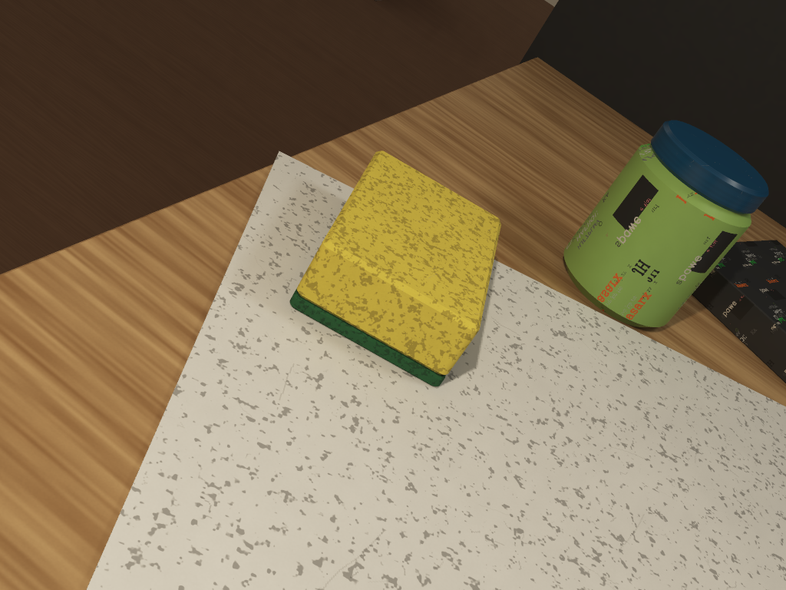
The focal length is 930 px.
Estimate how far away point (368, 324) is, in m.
0.372
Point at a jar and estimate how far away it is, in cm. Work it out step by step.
Location: (663, 225)
Edges: (603, 310), (725, 144)
Size in the image = sqrt((725 - 603)^2 + (310 - 144)^2) = 206 px
True size: about 11.4 cm
Depth = focal length * true size / size in the image = 930 * 11.4 / 206 = 51.5 cm
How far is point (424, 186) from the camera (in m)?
0.441
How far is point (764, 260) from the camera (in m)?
0.660
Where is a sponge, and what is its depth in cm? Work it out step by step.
Location: (403, 270)
Edges: (332, 226), (482, 311)
Size in the image = sqrt((482 - 332)^2 + (311 - 226)^2) = 172 px
True size: about 6.9 cm
Depth = focal length * true size / size in the image = 930 * 6.9 / 172 = 37.3 cm
